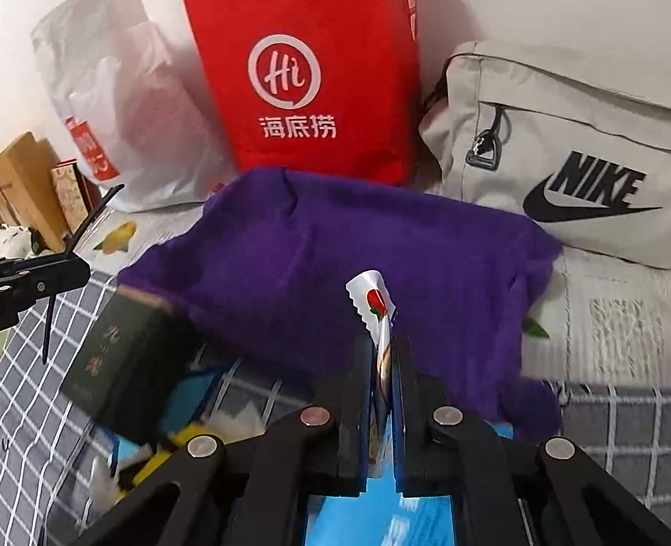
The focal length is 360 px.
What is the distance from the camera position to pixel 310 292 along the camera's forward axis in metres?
0.33

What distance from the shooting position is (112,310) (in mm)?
279

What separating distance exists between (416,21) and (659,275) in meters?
0.39

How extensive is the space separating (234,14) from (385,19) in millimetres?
158

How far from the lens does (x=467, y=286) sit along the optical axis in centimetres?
30.0

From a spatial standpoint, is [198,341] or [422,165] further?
[422,165]

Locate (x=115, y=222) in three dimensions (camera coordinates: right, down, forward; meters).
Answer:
(-0.348, -0.072, 0.488)

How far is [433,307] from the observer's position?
0.29m

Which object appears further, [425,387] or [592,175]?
[592,175]

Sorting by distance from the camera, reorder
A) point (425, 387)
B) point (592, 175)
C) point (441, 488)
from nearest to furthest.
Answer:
point (441, 488), point (425, 387), point (592, 175)

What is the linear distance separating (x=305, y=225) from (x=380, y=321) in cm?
28.3

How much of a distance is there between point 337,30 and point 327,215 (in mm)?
198

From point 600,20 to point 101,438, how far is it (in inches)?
27.66

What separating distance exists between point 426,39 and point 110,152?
16.36 inches

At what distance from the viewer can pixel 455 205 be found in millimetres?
332

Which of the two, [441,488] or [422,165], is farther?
[422,165]

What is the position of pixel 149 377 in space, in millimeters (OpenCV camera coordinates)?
(-153, 85, 257)

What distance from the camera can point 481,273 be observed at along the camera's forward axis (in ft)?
1.00

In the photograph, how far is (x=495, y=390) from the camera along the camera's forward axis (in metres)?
0.21

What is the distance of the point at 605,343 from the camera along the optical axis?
240 millimetres

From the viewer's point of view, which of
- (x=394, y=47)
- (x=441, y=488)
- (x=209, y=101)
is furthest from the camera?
(x=209, y=101)

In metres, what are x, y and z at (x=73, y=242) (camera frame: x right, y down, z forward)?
(-0.176, -0.017, 0.194)

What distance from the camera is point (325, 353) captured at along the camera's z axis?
0.29 metres
